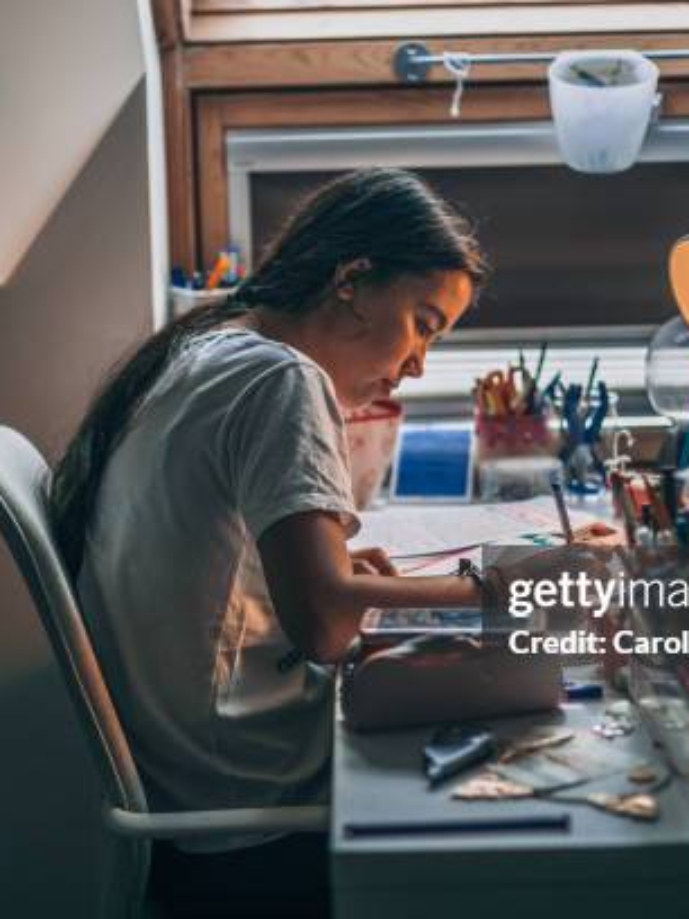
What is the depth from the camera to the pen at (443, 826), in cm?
112.3
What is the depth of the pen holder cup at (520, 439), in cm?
220.7
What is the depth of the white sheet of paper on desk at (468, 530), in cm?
202.5
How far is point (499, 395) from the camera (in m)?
2.230
